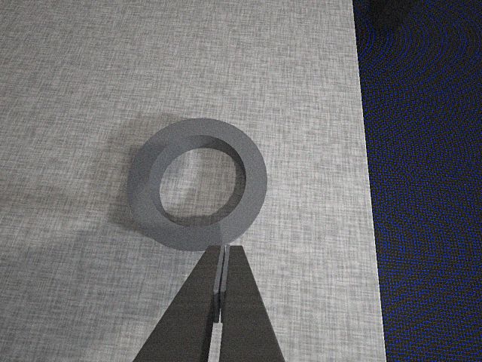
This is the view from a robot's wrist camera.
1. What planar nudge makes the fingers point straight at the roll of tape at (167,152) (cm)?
Left 5.4 cm; up 4.7 cm.
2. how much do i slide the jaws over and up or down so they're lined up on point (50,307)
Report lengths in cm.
Left 13.4 cm; down 6.4 cm.
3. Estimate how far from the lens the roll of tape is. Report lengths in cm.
18.0 cm.
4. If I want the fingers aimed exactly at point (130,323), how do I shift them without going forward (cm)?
Left 7.3 cm; down 7.3 cm.
